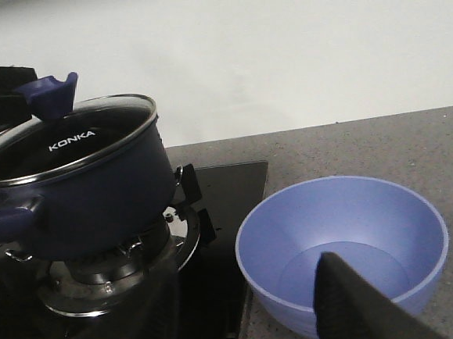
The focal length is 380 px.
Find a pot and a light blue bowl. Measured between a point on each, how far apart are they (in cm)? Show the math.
Pot: pixel (84, 177), depth ≈ 29.9 cm
Light blue bowl: pixel (384, 230), depth ≈ 33.8 cm
Difference across the image ≈ 25.2 cm
Depth difference = 33.8 - 29.9 = 3.9 cm
Straight-line distance = √(difference across the image² + depth difference²) = √(25.2² + 3.9²) = 25.5 cm
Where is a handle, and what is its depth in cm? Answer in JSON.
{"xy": [14, 218], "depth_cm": 26.9}
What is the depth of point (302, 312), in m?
0.230
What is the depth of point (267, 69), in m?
0.583
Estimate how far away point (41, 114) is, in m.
0.348
